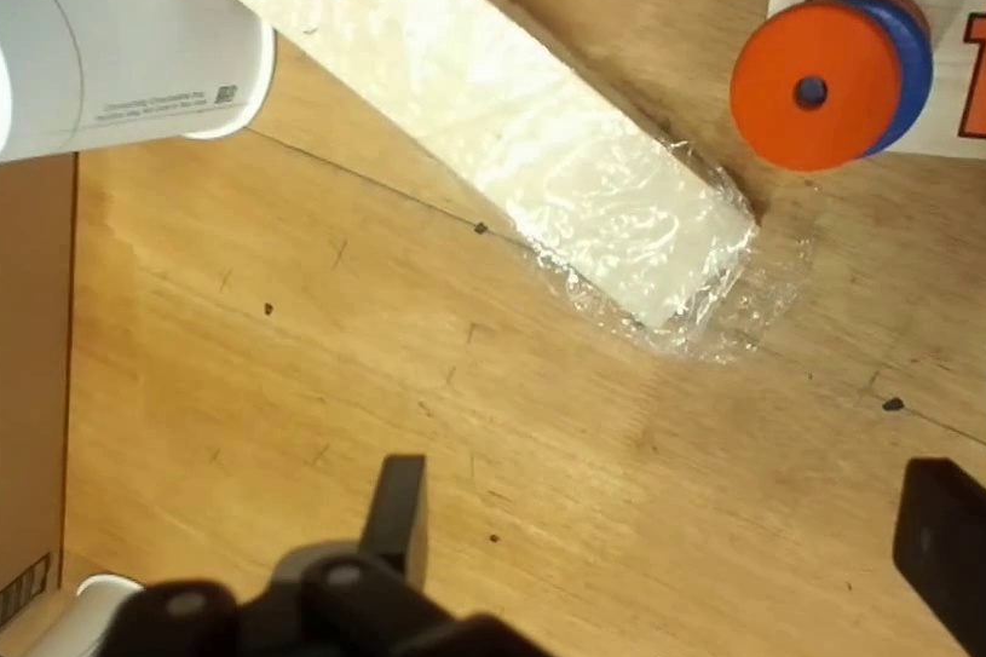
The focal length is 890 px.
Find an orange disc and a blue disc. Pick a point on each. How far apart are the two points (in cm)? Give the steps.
Orange disc: pixel (814, 74), depth ≈ 20.3 cm
Blue disc: pixel (911, 41), depth ≈ 20.2 cm
Offset across the image ≈ 2.3 cm
Depth offset = 20.3 - 20.2 = 0.1 cm
Total distance = √(offset across the image² + depth offset²) = √(2.3² + 0.1²) = 2.3 cm
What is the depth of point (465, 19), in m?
0.273
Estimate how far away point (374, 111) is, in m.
0.328
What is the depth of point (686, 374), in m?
0.328
